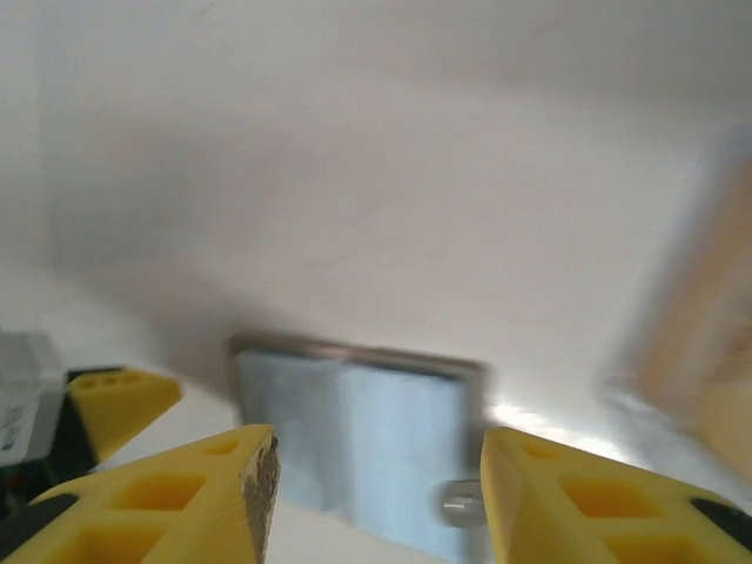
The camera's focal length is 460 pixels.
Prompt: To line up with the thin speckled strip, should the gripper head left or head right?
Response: left

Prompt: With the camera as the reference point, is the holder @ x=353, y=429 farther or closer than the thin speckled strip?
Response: farther

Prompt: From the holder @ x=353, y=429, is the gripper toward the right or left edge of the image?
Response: right

